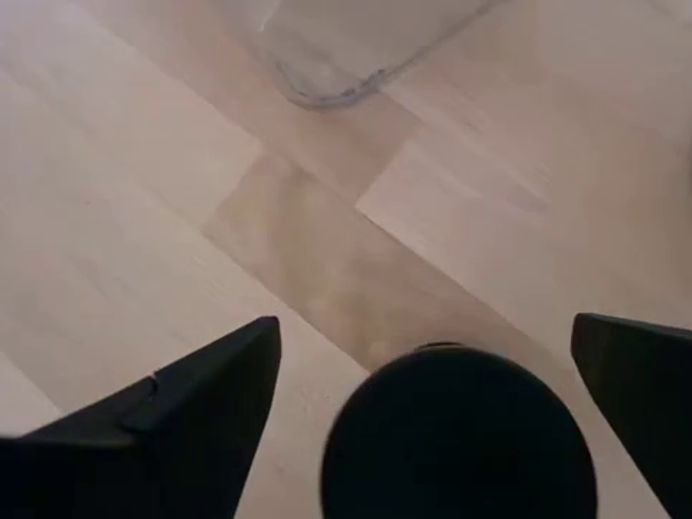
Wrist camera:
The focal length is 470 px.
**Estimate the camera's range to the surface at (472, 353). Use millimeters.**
81 mm

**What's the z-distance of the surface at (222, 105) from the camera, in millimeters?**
216 mm

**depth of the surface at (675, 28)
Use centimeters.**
17.6 cm

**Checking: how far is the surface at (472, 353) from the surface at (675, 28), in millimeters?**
183 mm

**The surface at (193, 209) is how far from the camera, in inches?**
8.3 in

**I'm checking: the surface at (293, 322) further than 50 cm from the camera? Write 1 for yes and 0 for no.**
0

